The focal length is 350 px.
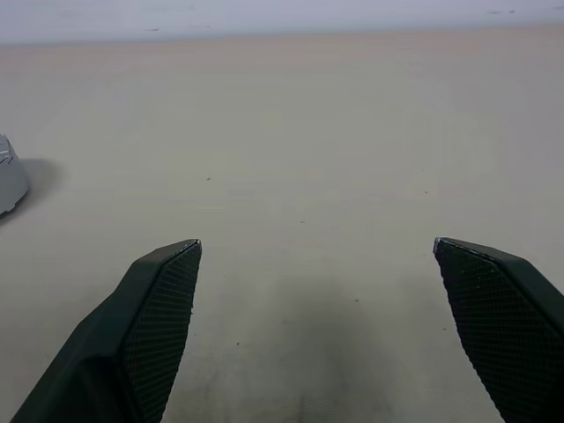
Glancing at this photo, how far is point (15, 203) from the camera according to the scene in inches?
7.29

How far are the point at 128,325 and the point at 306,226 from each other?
0.109 meters

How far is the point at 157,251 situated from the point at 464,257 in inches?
3.08

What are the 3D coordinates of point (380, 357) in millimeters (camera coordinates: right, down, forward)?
(35, 50, 118)

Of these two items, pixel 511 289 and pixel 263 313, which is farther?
pixel 263 313

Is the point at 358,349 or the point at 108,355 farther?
the point at 358,349

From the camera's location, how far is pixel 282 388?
0.113m

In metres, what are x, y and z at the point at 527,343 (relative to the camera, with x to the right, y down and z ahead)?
(0.048, 0.026, 0.066)

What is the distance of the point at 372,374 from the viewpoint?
11.5 centimetres

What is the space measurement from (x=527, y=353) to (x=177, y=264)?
3.01 inches

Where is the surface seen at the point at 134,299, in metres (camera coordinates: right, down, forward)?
(-0.028, 0.017, 0.067)

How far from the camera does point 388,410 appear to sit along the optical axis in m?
0.107

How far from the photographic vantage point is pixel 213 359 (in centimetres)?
12.0

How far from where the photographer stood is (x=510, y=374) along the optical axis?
71 mm

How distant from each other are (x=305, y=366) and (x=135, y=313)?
0.240 ft

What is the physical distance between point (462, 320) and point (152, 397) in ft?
0.250

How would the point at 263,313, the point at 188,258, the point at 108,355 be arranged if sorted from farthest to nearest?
the point at 263,313 → the point at 188,258 → the point at 108,355

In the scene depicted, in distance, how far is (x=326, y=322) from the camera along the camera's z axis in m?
0.128

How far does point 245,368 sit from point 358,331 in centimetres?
4.2

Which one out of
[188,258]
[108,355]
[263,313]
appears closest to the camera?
[108,355]

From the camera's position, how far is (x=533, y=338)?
65mm

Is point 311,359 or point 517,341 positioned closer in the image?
point 517,341

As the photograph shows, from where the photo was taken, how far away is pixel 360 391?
0.112 m
